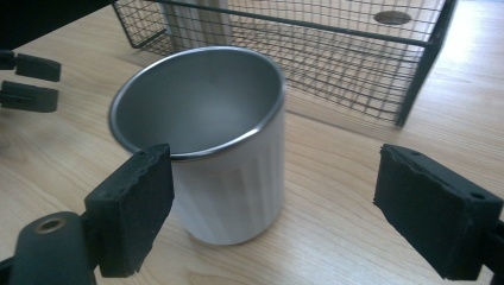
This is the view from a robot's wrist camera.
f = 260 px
Input: Suppose the photo fades out column by column, beginning on the right. Is the basket at <354, 49> gone before the middle of the picture?
1. no 2. yes
Output: 2. yes
Input: Tapping the basket at <354, 49> on its left edge sends it which way, toward the centre or away from the centre of the image?
1. away from the centre 2. toward the centre
Output: 1. away from the centre
